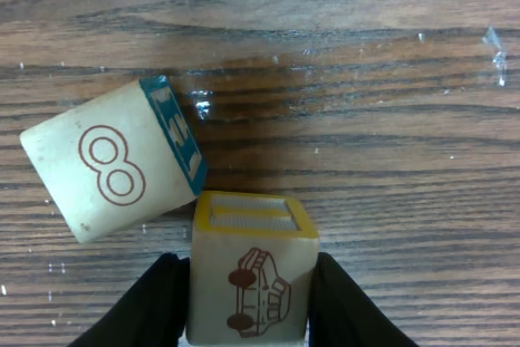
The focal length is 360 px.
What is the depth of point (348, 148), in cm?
11.0
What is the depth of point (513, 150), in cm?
10.9
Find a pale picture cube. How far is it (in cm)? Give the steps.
Pixel: (115, 153)
Edge pixels: (90, 100), (144, 220)
Apparent size = sqrt((144 - 90)^2 + (220 - 100)^2) = 132 px
Actual size ≈ 2.9 cm
Distance = focal length * actual size / apparent size = 360 * 2.9 / 132 = 7.9 cm
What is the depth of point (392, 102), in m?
0.11
